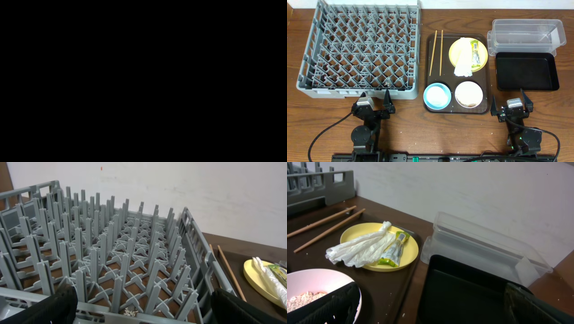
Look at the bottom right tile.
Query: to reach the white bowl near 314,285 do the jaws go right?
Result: no
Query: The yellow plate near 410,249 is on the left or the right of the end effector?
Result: left
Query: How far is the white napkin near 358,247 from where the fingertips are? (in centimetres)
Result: 25.5 centimeters
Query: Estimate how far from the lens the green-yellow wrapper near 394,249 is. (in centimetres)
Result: 34.5 centimeters
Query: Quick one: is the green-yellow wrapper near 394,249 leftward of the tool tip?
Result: yes
